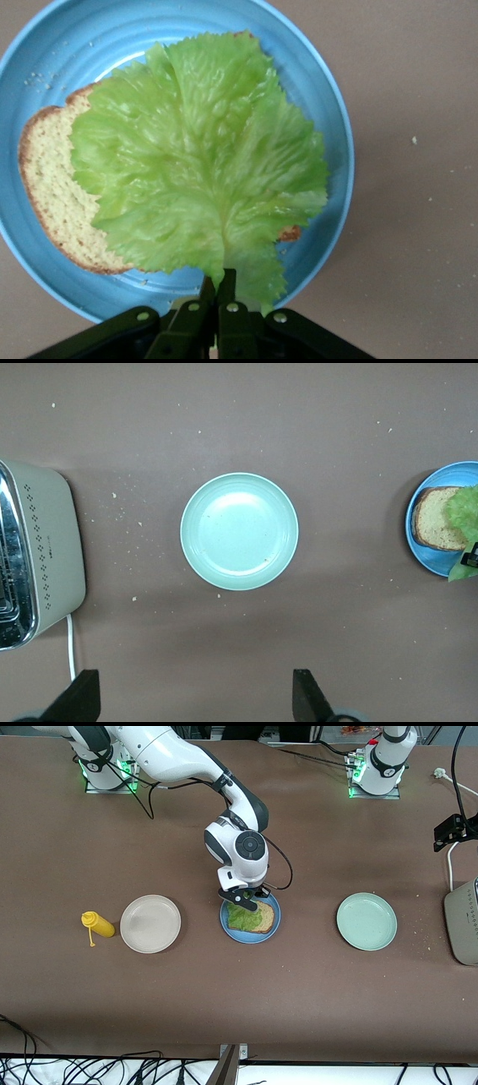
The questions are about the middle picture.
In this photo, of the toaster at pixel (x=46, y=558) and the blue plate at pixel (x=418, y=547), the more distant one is the blue plate.
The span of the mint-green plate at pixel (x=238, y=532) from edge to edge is 0.199 metres.
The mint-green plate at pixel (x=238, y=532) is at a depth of 0.567 metres.
